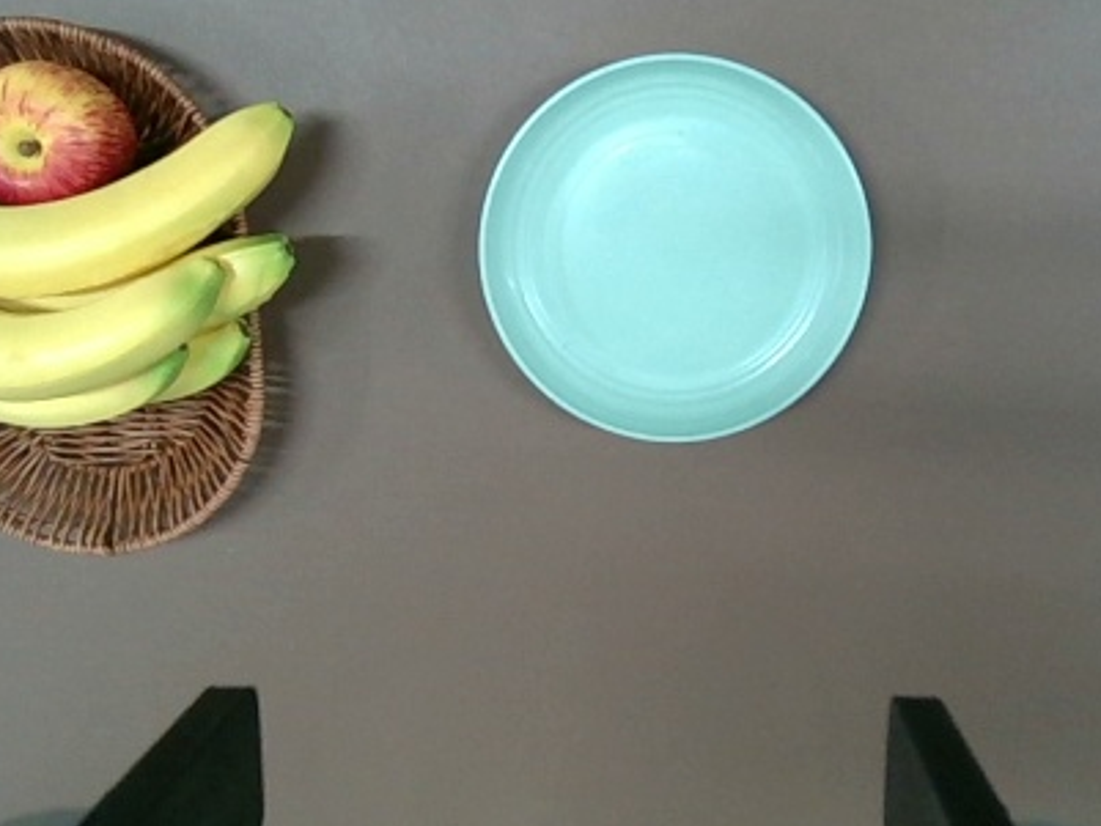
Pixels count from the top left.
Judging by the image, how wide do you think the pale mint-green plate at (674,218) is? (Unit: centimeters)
20.0 centimeters
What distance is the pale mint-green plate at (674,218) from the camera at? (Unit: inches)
22.0 inches
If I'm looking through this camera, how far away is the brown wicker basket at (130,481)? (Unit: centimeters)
59.1 centimeters
